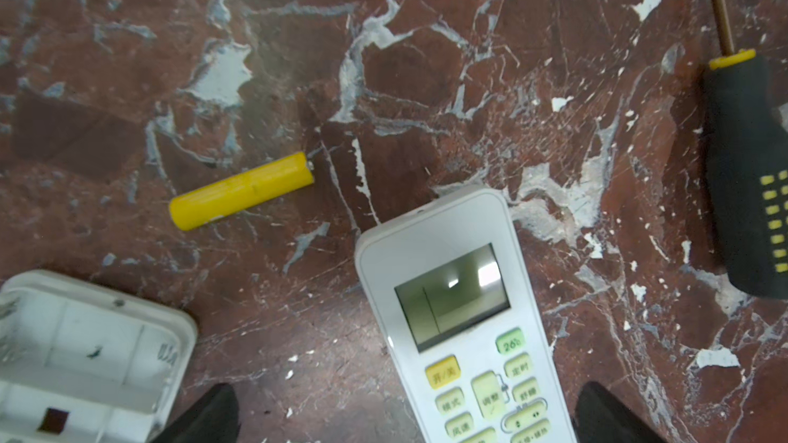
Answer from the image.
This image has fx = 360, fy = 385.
Question: Suppose a half-photo thumbnail must exclude the bright yellow battery @ (243, 191). Which half, right or left, should it show?
A: left
B: right
Answer: B

Question: Which side should I shove the bright yellow battery @ (243, 191) from, right or left, so it slides out of the frame across the more distant side edge?
A: left
B: right
Answer: A

